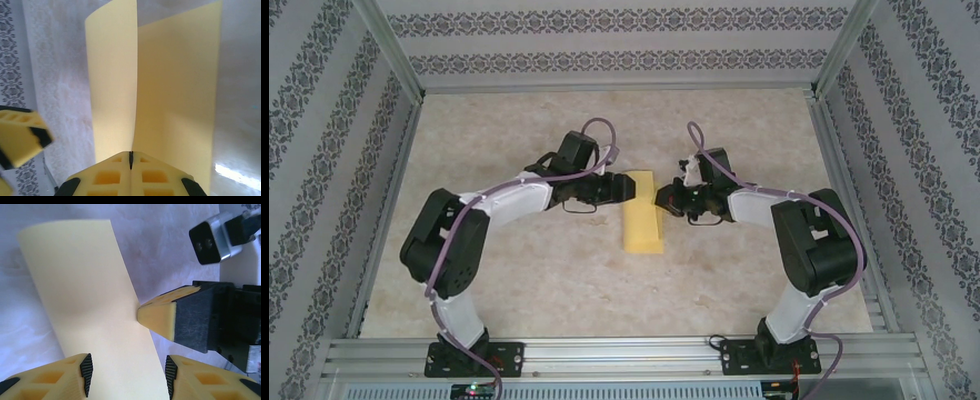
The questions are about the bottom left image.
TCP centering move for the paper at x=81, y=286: left: 4.0 cm / up: 2.5 cm
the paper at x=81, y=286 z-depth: 13.6 cm
